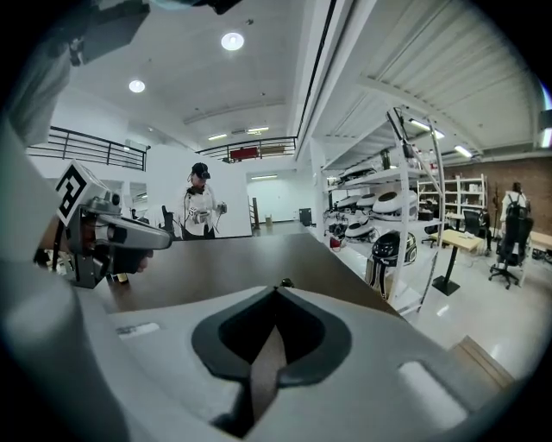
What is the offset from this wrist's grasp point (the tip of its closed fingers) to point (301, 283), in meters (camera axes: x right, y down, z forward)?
(0.060, 0.084, 0.178)

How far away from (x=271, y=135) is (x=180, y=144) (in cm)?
529.5

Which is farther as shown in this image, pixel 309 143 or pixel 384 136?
pixel 309 143

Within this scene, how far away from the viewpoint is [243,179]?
3587 mm

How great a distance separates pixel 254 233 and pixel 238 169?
2074 millimetres

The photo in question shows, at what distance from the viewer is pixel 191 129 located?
221.17 inches

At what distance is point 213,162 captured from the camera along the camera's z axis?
3.416 metres

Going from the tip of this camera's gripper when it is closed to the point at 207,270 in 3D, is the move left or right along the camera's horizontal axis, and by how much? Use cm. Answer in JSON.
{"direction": "left", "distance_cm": 21.6}

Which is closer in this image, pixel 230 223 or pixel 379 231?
pixel 379 231

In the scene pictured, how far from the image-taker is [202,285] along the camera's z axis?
286 mm

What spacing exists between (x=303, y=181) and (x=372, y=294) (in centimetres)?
592.0

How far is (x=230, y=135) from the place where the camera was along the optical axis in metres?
6.658

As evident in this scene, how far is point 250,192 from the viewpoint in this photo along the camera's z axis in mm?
5629

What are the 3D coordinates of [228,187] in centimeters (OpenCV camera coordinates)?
(-143.8, -106.6, 357.8)

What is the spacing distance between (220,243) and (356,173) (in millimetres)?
1738

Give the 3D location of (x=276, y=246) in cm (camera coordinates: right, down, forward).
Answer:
(-0.9, 9.7, 56.3)

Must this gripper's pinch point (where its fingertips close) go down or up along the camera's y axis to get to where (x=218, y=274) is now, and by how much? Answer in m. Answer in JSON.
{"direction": "down", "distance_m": 0.091}

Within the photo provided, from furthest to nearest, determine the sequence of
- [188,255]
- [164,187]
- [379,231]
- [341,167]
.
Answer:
1. [164,187]
2. [341,167]
3. [379,231]
4. [188,255]

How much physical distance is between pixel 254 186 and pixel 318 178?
3698 millimetres

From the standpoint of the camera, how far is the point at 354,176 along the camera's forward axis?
59.66 inches

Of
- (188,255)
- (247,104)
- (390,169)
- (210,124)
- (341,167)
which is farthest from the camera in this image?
(210,124)

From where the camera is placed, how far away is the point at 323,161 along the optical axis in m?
2.484

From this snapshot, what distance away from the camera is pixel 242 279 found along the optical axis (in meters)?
0.318

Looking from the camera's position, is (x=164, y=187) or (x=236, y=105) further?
(x=236, y=105)

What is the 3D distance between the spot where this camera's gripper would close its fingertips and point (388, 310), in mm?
223

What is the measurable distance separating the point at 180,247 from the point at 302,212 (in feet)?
18.027

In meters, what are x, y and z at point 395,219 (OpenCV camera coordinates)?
(0.959, -0.039, 0.857)
